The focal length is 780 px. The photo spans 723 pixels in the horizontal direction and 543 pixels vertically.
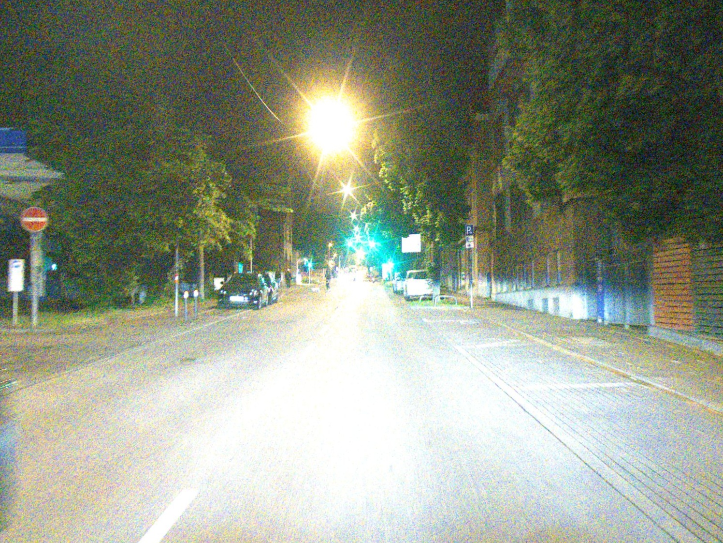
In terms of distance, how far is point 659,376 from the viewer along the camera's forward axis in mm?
10531

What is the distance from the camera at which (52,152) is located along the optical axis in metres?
26.1

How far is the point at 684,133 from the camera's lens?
16.6 meters

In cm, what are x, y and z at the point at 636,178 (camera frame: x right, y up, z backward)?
(551, 177, -1545)

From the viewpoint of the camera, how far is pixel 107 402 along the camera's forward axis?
9.19 m

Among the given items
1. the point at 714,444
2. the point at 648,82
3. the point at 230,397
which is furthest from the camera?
the point at 648,82

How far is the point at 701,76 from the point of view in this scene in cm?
1365

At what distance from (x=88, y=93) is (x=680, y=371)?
20.0 m

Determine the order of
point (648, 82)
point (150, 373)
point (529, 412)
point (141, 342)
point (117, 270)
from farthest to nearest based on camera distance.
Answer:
point (117, 270) > point (141, 342) > point (648, 82) > point (150, 373) > point (529, 412)

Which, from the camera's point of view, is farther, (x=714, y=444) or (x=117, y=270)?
(x=117, y=270)

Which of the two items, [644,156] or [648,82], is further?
[644,156]

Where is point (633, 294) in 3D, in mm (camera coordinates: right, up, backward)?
(6519, -523, -18494)

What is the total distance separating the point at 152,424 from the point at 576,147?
9765mm

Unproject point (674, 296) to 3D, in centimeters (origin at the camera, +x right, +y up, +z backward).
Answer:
(644, -49, -1586)

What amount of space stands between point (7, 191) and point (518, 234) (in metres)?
21.6

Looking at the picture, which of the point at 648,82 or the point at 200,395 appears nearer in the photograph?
the point at 200,395

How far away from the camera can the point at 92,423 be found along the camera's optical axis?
7.88 meters

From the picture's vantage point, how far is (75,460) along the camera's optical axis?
20.9 ft

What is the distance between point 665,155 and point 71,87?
18706 millimetres

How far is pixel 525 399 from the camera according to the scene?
9.45 metres

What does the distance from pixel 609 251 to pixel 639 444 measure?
649 inches

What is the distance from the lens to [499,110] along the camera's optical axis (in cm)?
3519

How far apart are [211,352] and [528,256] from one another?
677 inches
